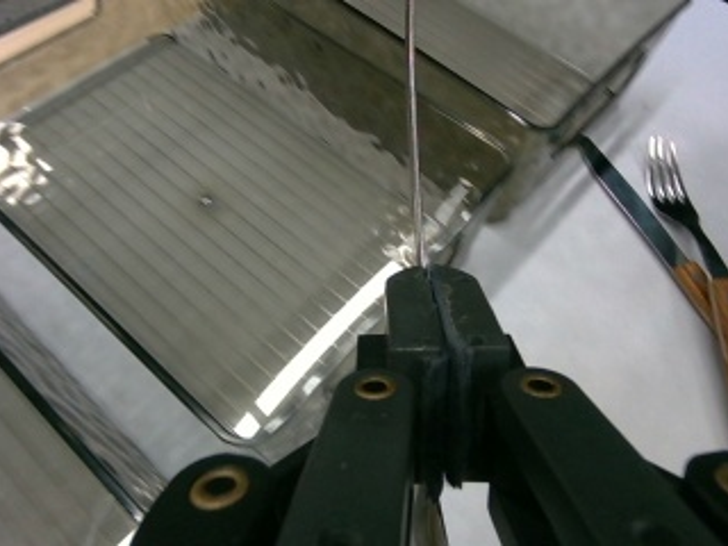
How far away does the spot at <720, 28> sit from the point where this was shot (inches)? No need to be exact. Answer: 14
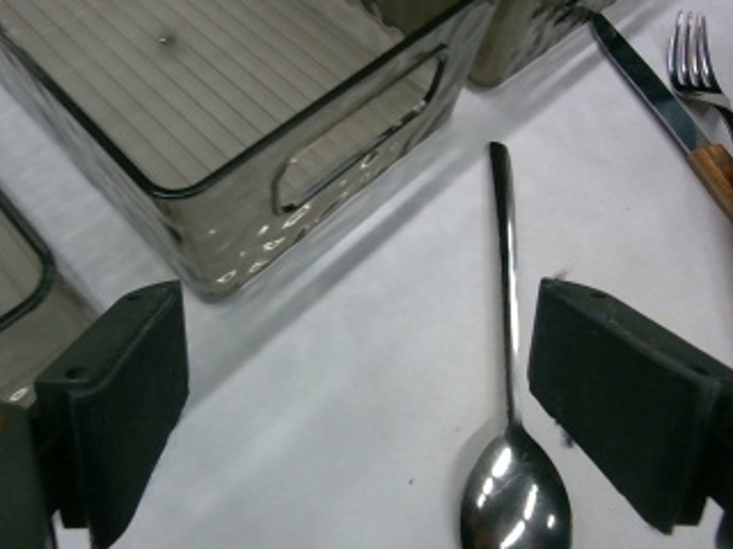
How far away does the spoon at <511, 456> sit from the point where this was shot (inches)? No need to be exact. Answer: 7
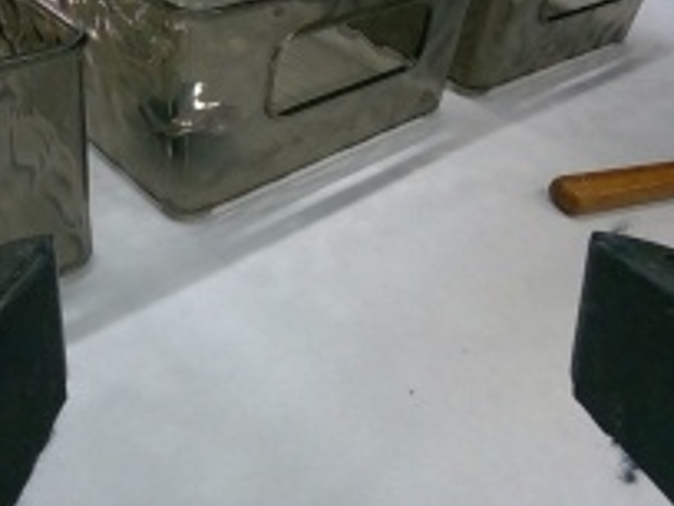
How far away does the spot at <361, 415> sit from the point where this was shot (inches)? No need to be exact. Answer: 8
